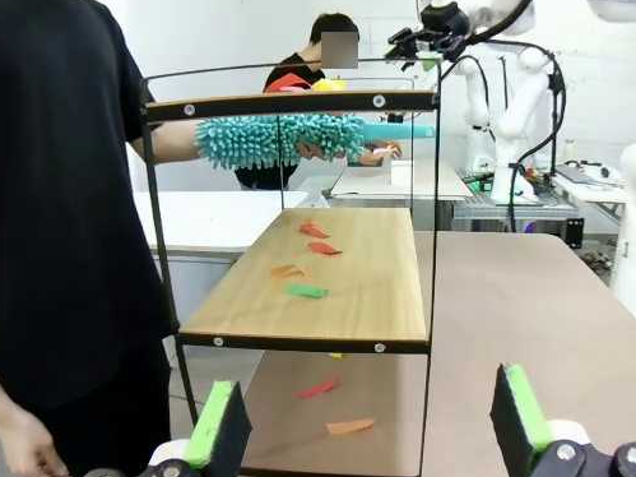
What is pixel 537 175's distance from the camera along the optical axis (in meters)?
2.212

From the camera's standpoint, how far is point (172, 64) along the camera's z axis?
7.079ft

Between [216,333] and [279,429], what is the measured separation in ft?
0.595

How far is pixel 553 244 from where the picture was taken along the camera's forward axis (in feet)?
3.222

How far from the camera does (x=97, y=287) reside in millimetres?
553

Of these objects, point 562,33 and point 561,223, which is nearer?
point 561,223

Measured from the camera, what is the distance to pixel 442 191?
196.6 cm

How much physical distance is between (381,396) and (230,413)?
0.427 m

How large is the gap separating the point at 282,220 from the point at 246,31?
3.093m

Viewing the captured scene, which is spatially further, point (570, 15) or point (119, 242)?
point (570, 15)

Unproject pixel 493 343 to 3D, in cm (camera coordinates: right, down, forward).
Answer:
(24.8, 14.8, 60.9)

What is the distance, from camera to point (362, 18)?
10.375 feet

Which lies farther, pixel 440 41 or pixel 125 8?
pixel 125 8

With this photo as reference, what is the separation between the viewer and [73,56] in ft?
1.662

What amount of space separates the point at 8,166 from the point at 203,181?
82.99 inches

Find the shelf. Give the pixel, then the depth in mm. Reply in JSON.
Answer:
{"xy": [310, 274], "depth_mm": 460}

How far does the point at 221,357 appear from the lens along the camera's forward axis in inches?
87.54

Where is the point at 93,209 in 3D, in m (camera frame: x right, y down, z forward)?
(-0.290, -0.038, 0.548)
